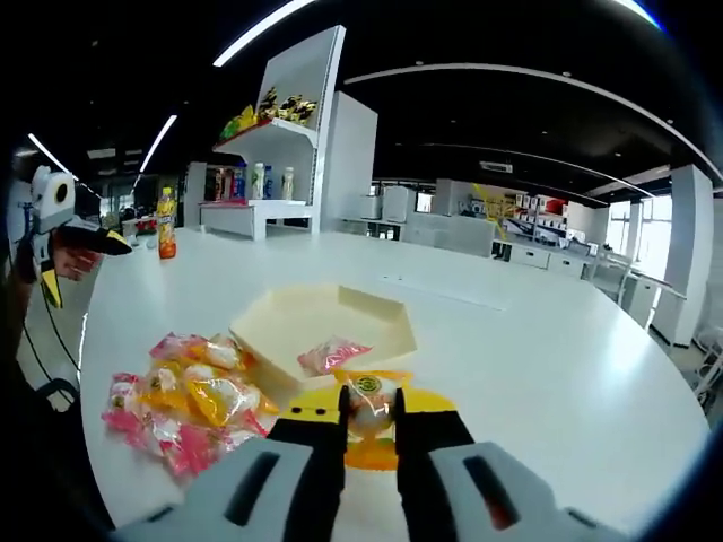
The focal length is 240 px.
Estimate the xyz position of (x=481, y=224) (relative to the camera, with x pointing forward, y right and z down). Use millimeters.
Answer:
(1010, 509, -220)

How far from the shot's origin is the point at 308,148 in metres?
1.06

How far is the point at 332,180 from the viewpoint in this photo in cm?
274.8

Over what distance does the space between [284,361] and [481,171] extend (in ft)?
23.54

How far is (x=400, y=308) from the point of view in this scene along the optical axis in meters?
0.32

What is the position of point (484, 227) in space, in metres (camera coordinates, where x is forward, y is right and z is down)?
(1.006, 0.518, -0.204)

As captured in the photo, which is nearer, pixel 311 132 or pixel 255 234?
pixel 255 234

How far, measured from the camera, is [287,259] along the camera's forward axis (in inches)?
25.41

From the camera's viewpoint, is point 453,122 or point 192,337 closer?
point 192,337

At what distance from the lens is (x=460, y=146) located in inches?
173.63

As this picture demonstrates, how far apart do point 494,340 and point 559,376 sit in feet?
0.38

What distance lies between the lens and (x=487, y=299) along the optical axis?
45.8cm

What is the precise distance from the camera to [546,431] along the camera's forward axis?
0.433ft

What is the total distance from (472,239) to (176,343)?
1111 mm

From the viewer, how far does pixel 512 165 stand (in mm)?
5054

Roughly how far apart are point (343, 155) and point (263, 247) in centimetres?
251.3

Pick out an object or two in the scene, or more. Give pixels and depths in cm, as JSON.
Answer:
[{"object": "pink packet", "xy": [330, 356], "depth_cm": 19.3}, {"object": "yellow-wrapped marshmallow", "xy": [367, 402], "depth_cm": 9.5}, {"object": "bowl", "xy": [296, 313], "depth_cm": 32.5}, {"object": "orange drink bottle", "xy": [168, 235], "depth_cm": 52.4}]

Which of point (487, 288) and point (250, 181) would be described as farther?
point (250, 181)
